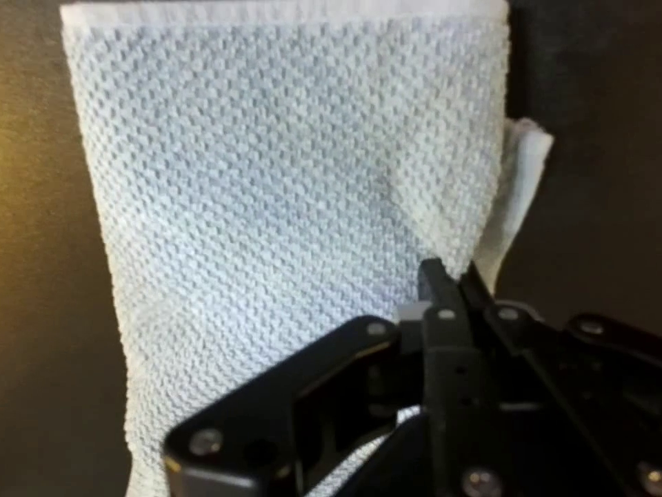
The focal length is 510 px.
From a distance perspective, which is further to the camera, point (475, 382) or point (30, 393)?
point (30, 393)

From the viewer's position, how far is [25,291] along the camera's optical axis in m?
0.27

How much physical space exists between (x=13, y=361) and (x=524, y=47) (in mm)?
303

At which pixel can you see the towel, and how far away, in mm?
(261, 172), 166 mm

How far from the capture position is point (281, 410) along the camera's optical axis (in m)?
0.09

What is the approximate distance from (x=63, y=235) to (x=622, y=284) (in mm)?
241

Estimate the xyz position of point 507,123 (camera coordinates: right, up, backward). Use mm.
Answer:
(58, 41, -164)

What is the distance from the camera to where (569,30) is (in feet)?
0.50

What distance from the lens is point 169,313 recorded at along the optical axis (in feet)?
0.61

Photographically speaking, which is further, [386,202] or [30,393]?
[30,393]

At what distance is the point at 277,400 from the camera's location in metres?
0.10

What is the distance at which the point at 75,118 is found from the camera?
213mm

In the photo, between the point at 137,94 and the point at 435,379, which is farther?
the point at 137,94

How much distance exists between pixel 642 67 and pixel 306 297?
0.13 m

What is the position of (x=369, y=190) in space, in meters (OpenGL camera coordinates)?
(0.013, 0.019, -0.165)

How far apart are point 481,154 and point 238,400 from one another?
0.345 feet

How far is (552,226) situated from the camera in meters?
0.18

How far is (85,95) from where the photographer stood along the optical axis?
6.41 inches
